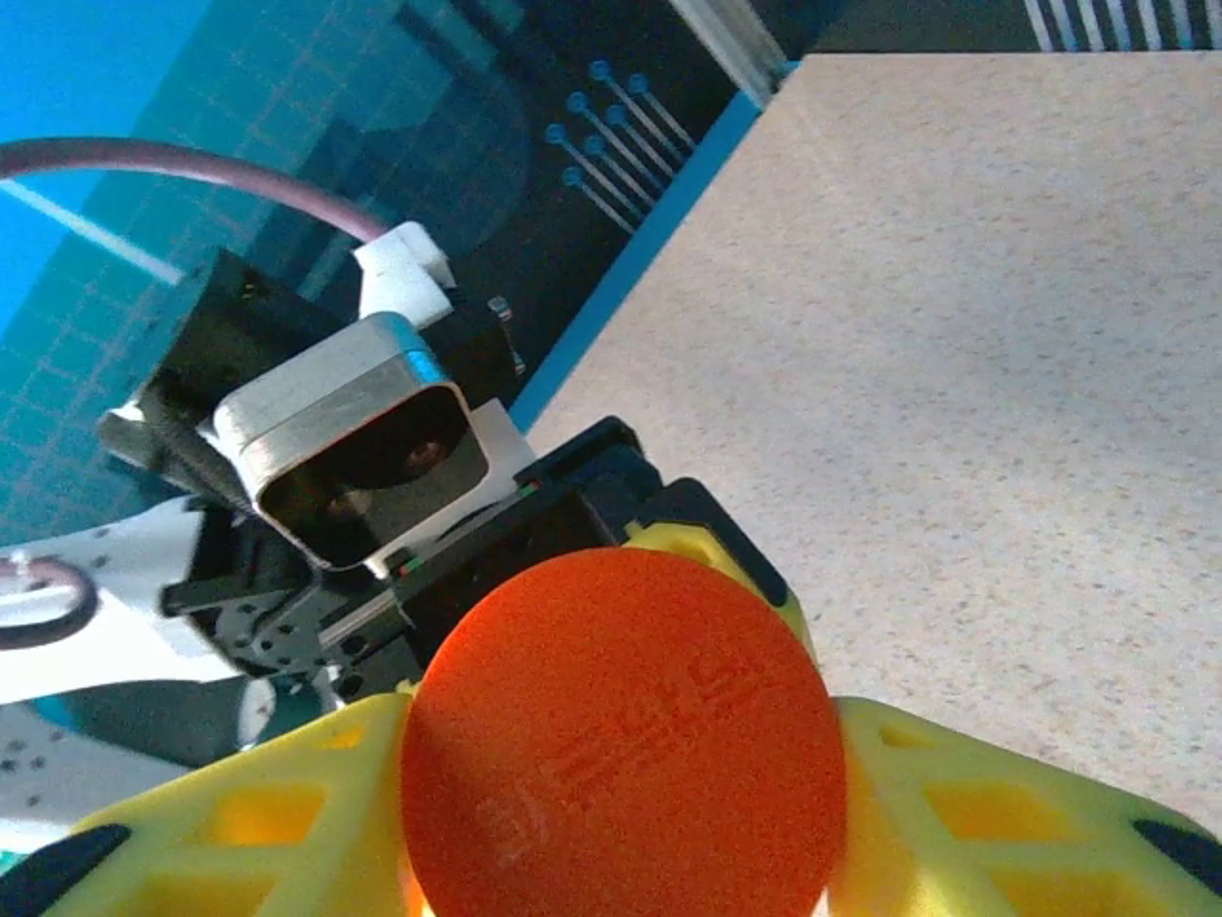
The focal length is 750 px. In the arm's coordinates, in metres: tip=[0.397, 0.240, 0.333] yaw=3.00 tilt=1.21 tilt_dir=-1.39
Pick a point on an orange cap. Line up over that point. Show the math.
Orange cap: pixel (621, 740)
Going straight down, the gripper lands at: (624, 743)
Offset right in the image ≈ 0.010 m
Offset up in the image ≈ -0.004 m
Image right, in the arm's axes = (cos(yaw), sin(yaw)) = (cos(3.00), sin(3.00)) = (-0.990, 0.141)
Image up, in the arm's axes = (-sin(yaw), cos(yaw)) = (-0.141, -0.990)
Move = offset right · image right + offset up · image up = 0.010 · (-0.990, 0.141) + (-0.004) · (-0.141, -0.990) = (-0.009, 0.005) m
New position = tip + move = (0.397, 0.240) + (-0.009, 0.005) = (0.388, 0.245) m
Distance to move = √((-0.009)² + 0.005²) = 0.010 m
Lined up to begin with (within 0.02 m)? 0.010 < 0.02, so yes
